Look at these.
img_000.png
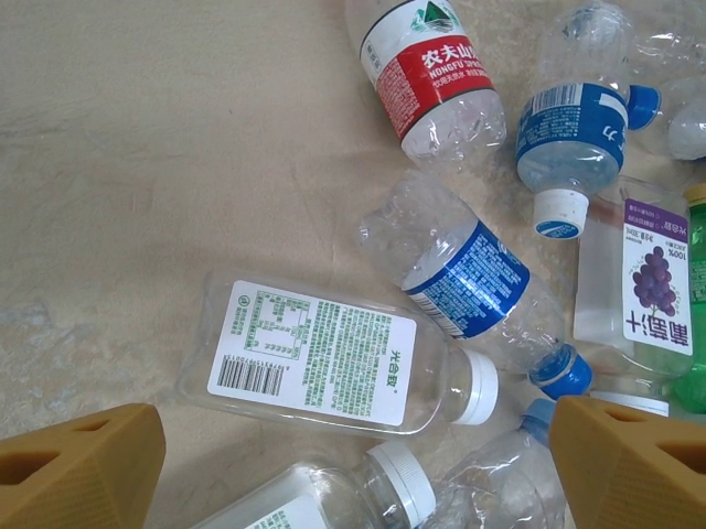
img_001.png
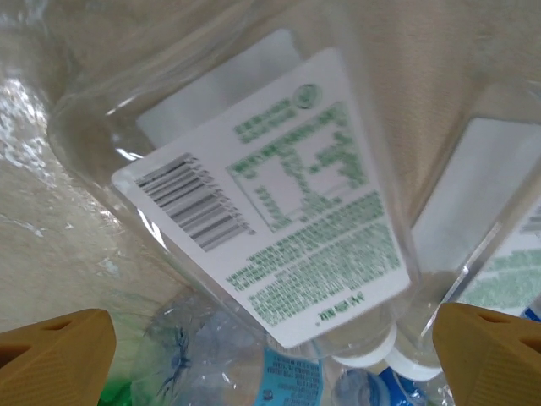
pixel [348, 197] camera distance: 8.6 cm.
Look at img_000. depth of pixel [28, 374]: 20.6 cm.
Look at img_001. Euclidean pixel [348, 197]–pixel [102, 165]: 7.8 cm.
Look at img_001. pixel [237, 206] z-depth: 7.8 cm.
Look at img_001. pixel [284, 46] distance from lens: 9.9 cm.
